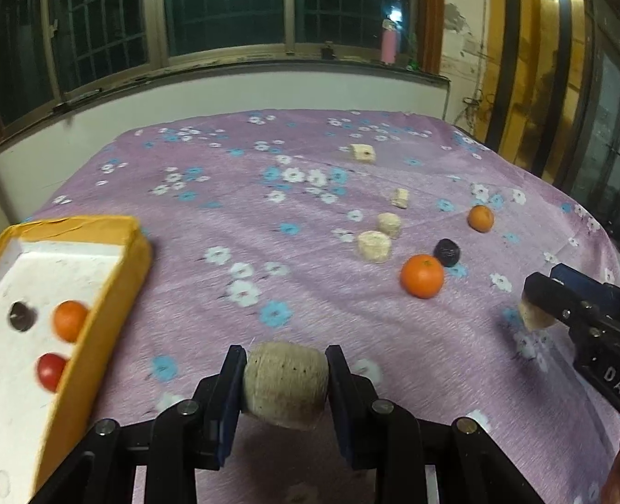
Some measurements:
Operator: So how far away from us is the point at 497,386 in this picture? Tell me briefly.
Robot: About 5.7 in.
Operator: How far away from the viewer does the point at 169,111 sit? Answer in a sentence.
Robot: The point at 169,111 sits about 41.0 in away.
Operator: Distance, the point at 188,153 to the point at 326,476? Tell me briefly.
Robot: Somewhere around 16.9 in.
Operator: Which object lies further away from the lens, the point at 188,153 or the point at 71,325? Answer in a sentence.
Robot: The point at 188,153 is the farther one.
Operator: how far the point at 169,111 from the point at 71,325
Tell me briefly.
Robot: Looks like 47.9 in.
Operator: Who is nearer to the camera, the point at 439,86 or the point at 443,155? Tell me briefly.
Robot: The point at 443,155, I think.
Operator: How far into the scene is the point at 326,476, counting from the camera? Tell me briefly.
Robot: Looks like 4.3 in.
